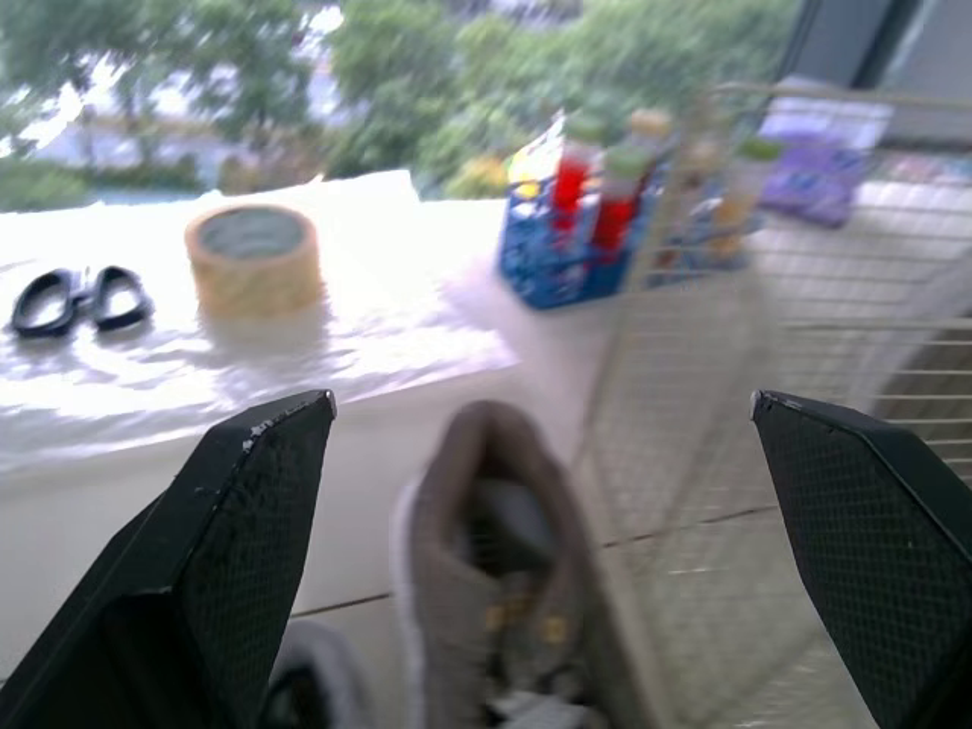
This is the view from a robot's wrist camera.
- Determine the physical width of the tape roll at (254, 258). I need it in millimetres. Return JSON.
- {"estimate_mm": 86}
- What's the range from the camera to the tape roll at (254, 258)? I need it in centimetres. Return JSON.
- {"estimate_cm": 41.8}
